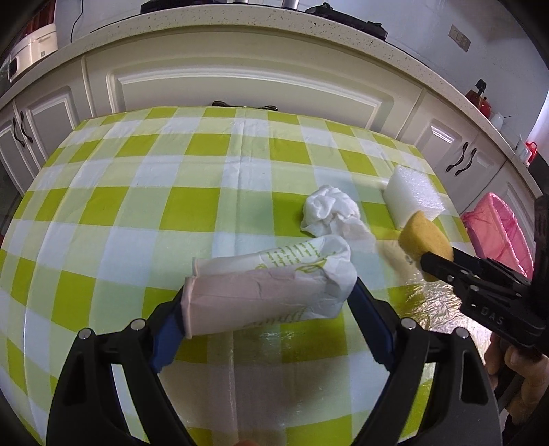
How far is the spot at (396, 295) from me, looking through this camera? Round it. It's about 18 centimeters away.
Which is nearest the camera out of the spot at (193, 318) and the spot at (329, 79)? Pretty sure it's the spot at (193, 318).
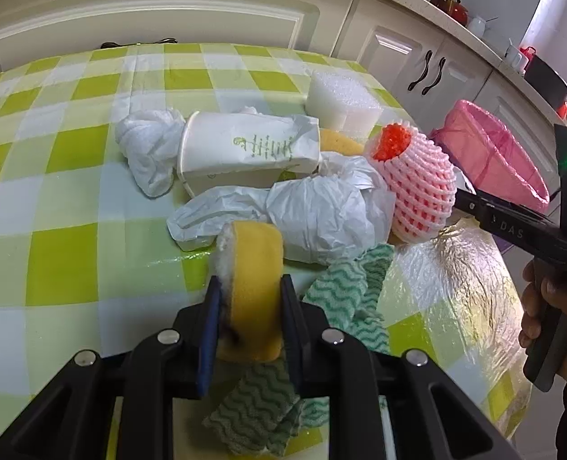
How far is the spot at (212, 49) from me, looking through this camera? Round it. It's about 35 centimeters away.
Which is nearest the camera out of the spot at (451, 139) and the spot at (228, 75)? Pretty sure it's the spot at (228, 75).
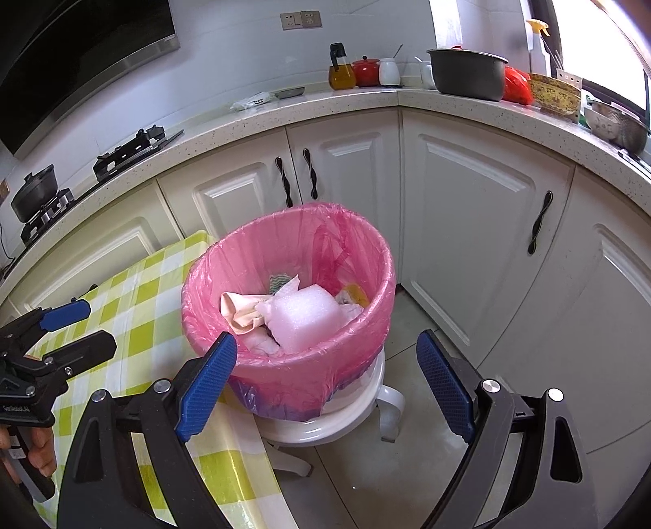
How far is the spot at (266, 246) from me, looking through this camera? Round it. It's about 37 centimeters away.
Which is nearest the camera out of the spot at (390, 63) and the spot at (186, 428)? Pretty sure it's the spot at (186, 428).
